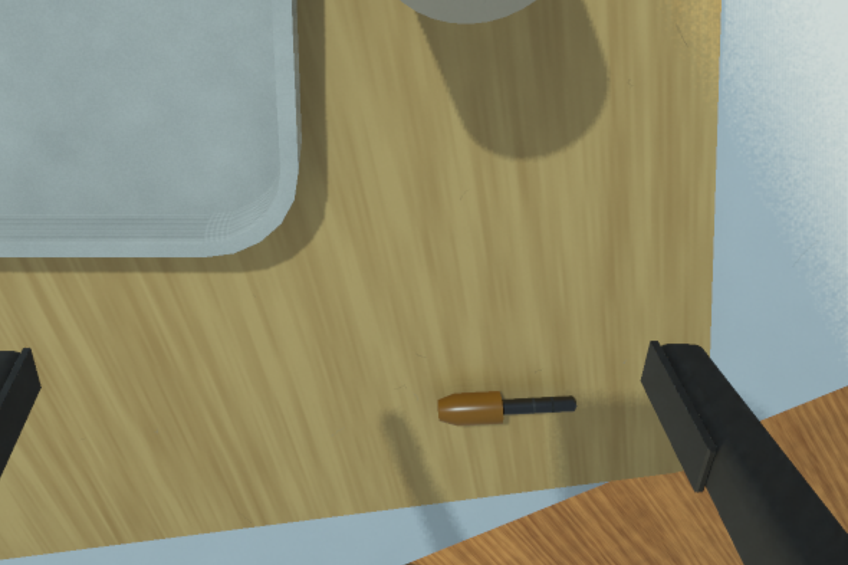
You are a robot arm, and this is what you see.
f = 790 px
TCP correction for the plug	Right 6 cm, then down 15 cm.
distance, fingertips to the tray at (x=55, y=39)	18 cm.
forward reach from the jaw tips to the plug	15 cm.
